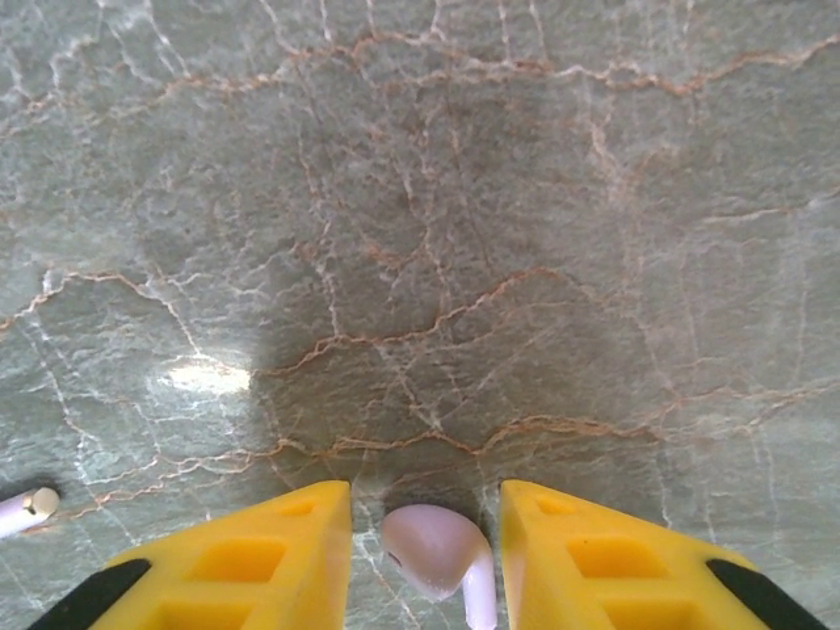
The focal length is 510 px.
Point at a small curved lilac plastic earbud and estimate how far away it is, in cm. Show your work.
Position in the image: (436, 549)
Endpoints: (424, 593), (475, 525)
Size in the image = sqrt((475 - 424)^2 + (593 - 525)^2) = 85 px
Real size: about 1.4 cm
Depth = focal length * real size / size in the image = 510 * 1.4 / 85 = 8.4 cm
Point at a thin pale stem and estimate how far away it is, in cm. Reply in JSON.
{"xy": [24, 507], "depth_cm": 8.8}
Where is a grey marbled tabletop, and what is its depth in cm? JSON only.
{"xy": [420, 197], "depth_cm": 7.3}
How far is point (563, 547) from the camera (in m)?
0.07
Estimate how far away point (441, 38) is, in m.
0.07
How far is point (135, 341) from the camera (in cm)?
8.1
